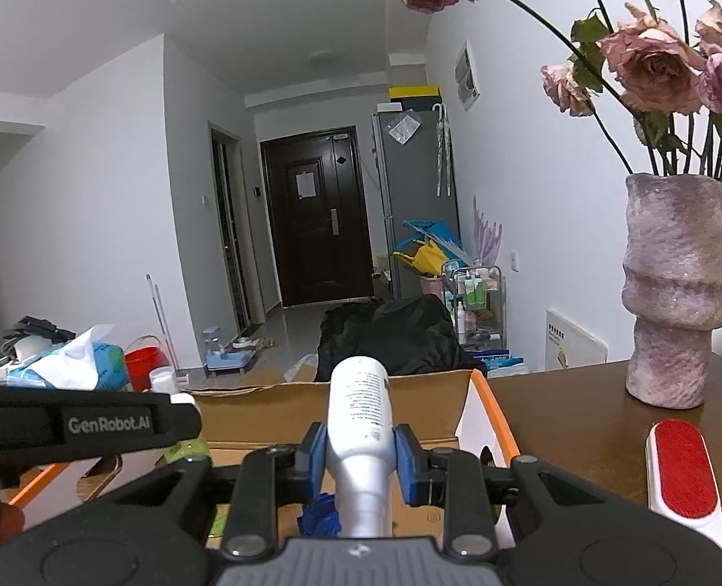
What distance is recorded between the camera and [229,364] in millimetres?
2666

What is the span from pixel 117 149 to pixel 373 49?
259.0 centimetres

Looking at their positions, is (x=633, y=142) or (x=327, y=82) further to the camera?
(x=327, y=82)

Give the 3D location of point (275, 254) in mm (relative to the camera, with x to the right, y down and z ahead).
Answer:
(-1046, -483, 4671)

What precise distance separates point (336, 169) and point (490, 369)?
140.48 inches

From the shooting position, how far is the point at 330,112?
4.31m

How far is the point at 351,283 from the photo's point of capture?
4712 millimetres

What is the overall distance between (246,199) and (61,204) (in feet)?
6.55

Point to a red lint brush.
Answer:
(683, 475)

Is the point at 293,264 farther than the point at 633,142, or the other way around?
the point at 293,264

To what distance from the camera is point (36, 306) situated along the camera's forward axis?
252.8cm

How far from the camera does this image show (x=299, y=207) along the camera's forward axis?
4.57m

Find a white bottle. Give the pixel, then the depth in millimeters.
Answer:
(360, 414), 136 millimeters

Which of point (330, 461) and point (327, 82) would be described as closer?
point (330, 461)

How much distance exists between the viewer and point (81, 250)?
2.45 meters

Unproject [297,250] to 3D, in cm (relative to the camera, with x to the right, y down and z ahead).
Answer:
(-77.2, -53.1, 466.1)

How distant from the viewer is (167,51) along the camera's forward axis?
2262mm

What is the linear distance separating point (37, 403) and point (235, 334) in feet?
11.48

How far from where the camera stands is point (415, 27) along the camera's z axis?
265.3 cm
